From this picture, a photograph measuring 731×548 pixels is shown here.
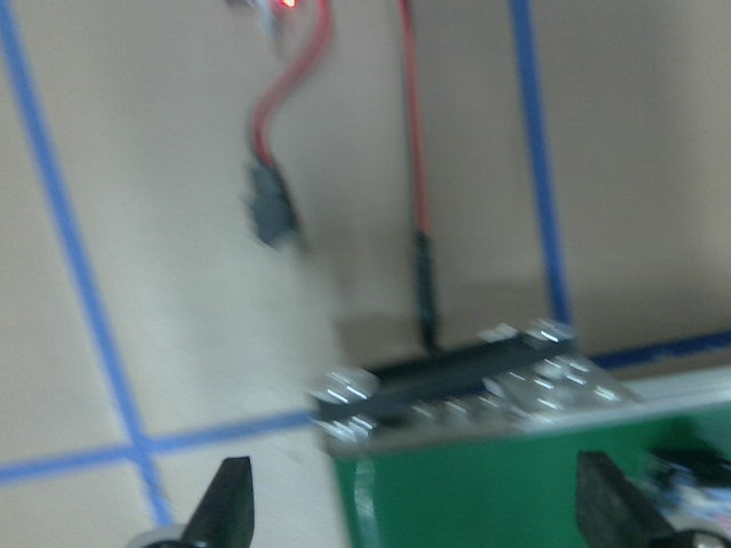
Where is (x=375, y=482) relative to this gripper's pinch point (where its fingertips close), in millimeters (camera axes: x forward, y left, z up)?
(53, 10, -26)

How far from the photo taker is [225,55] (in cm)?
24.5

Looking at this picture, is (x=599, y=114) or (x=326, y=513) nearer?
(x=599, y=114)

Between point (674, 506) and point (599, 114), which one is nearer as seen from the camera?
point (674, 506)

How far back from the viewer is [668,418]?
0.708 ft

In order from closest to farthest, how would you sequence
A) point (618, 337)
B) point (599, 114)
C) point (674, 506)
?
1. point (674, 506)
2. point (599, 114)
3. point (618, 337)

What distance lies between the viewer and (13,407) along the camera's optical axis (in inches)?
10.76

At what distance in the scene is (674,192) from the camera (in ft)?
0.889

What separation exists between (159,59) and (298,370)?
0.534 ft

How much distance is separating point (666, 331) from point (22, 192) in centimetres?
33.3

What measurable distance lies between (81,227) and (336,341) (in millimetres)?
136

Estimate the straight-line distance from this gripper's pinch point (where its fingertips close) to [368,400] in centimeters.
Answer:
5.0

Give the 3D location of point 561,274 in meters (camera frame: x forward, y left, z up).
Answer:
(0.274, -0.100, 0.001)

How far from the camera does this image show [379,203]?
26.2cm

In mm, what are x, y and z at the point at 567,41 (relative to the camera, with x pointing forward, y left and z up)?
(253, -95, 112)

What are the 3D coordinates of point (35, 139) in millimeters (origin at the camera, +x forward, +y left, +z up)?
(248, 156, 64)

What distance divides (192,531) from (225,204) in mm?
175

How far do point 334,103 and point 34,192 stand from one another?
14.9cm

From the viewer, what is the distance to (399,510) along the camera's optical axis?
0.216 m

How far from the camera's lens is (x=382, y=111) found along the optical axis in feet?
0.835

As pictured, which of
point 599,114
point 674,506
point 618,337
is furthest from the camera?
point 618,337

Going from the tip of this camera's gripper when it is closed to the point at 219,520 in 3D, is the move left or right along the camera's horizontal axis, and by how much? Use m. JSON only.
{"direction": "left", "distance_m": 0.045}

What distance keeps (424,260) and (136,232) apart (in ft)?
0.467

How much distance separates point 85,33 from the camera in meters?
0.240

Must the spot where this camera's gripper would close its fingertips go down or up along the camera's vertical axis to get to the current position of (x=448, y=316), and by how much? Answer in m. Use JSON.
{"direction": "up", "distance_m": 0.036}

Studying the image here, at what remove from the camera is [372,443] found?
21.1 centimetres

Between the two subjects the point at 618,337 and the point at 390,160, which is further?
the point at 618,337
